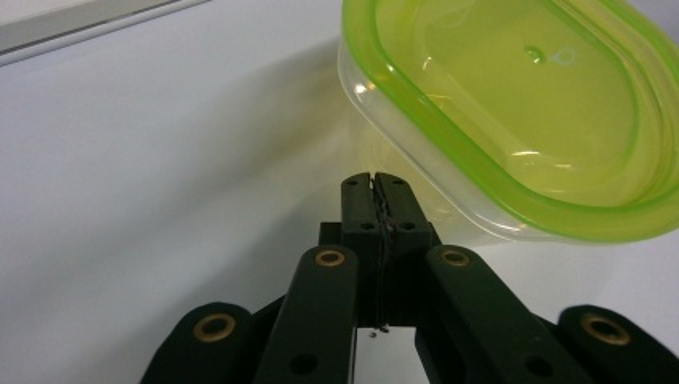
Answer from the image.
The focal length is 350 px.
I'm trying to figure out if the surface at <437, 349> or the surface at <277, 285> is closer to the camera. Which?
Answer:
the surface at <437, 349>
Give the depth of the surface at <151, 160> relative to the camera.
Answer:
120 millimeters
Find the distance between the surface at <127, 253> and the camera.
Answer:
106 millimeters
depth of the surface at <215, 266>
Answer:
110 millimeters
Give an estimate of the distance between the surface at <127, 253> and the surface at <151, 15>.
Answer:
100 millimeters
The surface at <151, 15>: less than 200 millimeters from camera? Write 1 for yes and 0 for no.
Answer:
1
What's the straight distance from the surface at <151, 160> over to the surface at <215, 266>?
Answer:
44 millimeters
